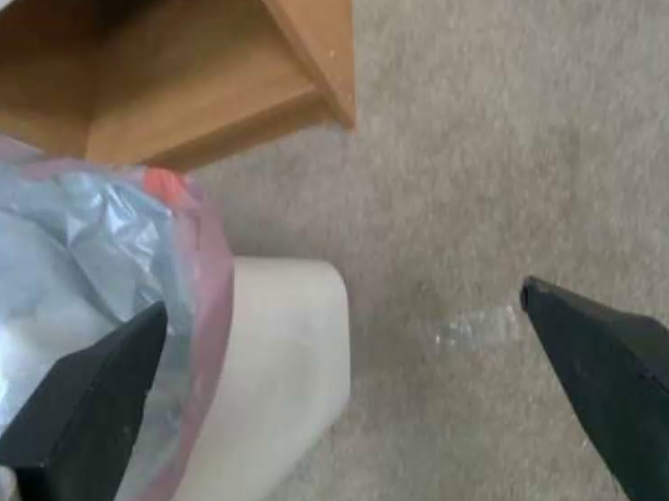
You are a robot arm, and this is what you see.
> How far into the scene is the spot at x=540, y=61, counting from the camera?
Approximately 17.7 inches.
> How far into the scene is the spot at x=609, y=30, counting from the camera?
Approximately 16.9 inches.
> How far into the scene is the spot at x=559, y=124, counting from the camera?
Approximately 16.8 inches.
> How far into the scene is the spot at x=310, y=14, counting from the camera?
Approximately 17.8 inches.
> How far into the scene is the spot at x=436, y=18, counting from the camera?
Approximately 20.0 inches.
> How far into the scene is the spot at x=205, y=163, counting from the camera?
Approximately 23.7 inches.
